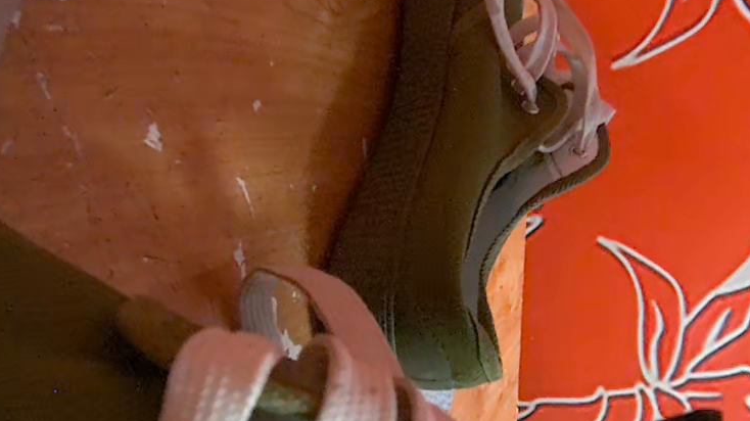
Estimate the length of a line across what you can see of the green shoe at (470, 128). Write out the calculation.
Actual size ≈ 10.6 cm
Endpoints: (390, 107), (604, 164)
Size in pixels = sqrt((604 - 390)^2 + (164 - 107)^2) = 221 px
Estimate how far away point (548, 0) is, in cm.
29.9
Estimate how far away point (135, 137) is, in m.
0.18
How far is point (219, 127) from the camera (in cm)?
20.9
